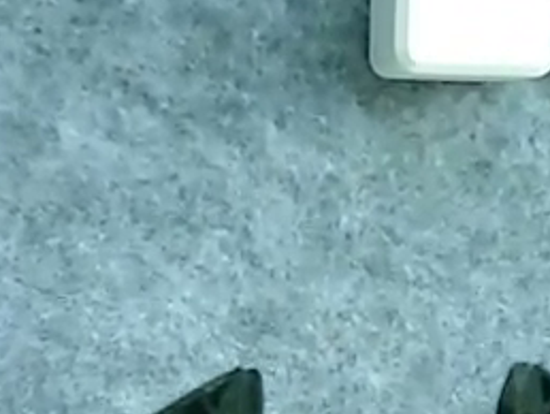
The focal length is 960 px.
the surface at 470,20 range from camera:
0.16 m
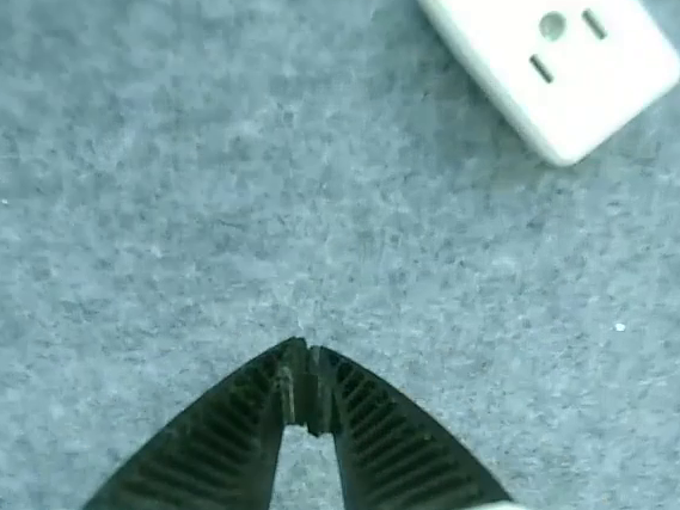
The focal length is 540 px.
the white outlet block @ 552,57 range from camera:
0.11 m
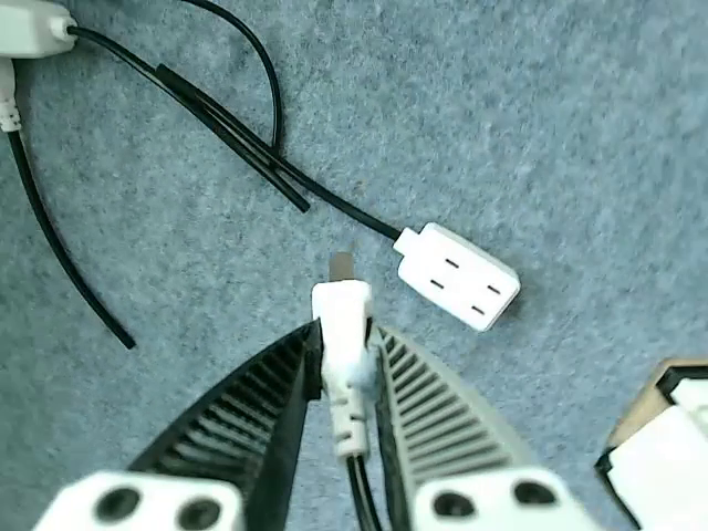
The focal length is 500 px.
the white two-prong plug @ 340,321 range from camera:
0.13 m
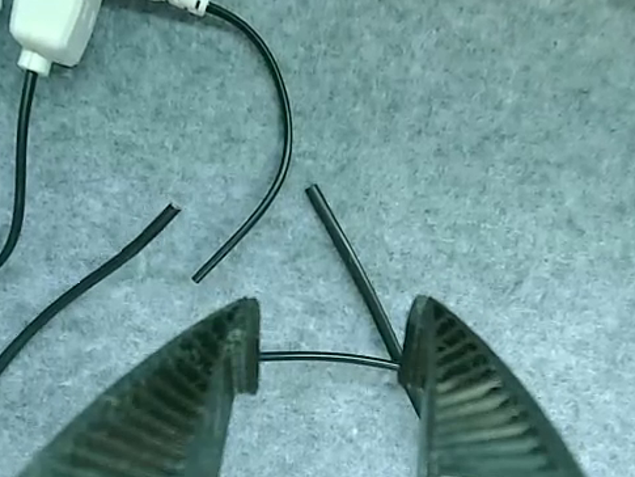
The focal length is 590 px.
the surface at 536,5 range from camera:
0.23 m
